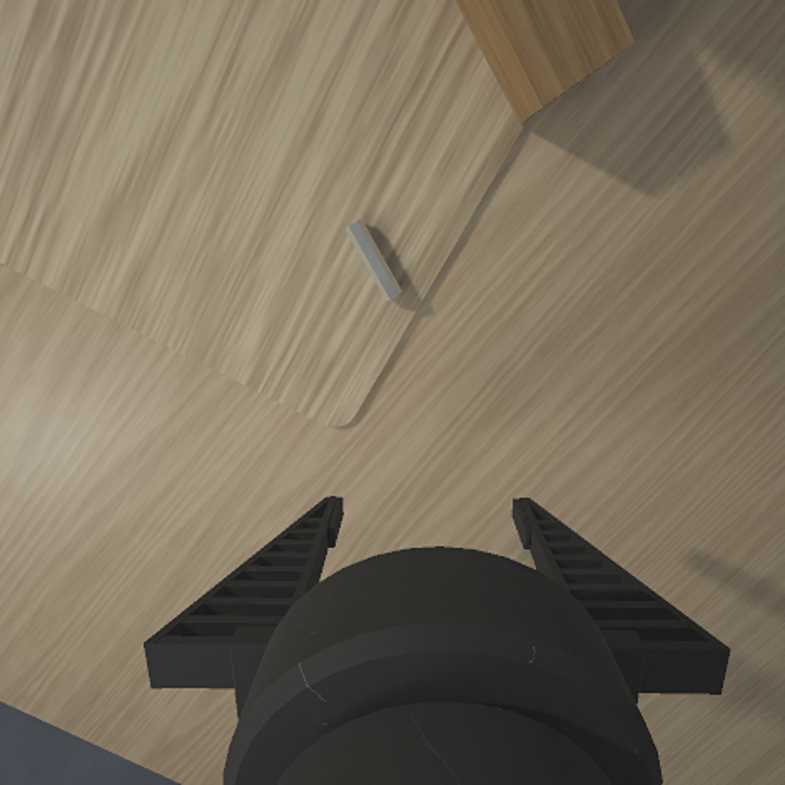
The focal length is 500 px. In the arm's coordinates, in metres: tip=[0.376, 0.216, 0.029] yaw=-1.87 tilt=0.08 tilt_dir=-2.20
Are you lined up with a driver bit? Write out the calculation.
Driver bit: pixel (373, 259)
Where the gripper would land: (416, 449)
Offset right in the picture ~ -0.018 m
Offset up in the picture ~ 0.085 m
Picture right, in the arm's axes = (cos(yaw), sin(yaw)) = (cos(-1.87), sin(-1.87)) = (-0.295, -0.956)
Picture up, in the arm's axes = (-sin(yaw), cos(yaw)) = (0.956, -0.295)
Move = offset right * picture right + offset up * picture up = -0.018 * (-0.295, -0.956) + 0.085 * (0.956, -0.295) = (0.087, -0.008) m
New position = tip + move = (0.376, 0.216) + (0.087, -0.008) = (0.463, 0.208) m
Length of the move = sqrt(0.087**2 + (-0.008)**2) = 0.087 m
Lined up (within 0.02 m)? 0.087 >= 0.02, so no
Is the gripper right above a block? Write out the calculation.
Block: pixel (541, 35)
Where the gripper would land: (416, 449)
Offset right in the picture ~ 0.037 m
Offset up in the picture ~ 0.157 m
Picture right, in the arm's axes = (cos(yaw), sin(yaw)) = (cos(-1.87), sin(-1.87)) = (-0.295, -0.956)
Picture up, in the arm's axes = (-sin(yaw), cos(yaw)) = (0.956, -0.295)
Move = offset right * picture right + offset up * picture up = 0.037 * (-0.295, -0.956) + 0.157 * (0.956, -0.295) = (0.139, -0.082) m
New position = tip + move = (0.376, 0.216) + (0.139, -0.082) = (0.515, 0.134) m
Length of the move = sqrt(0.139**2 + (-0.082)**2) = 0.161 m
Lined up (within 0.02 m)? 0.161 >= 0.02, so no
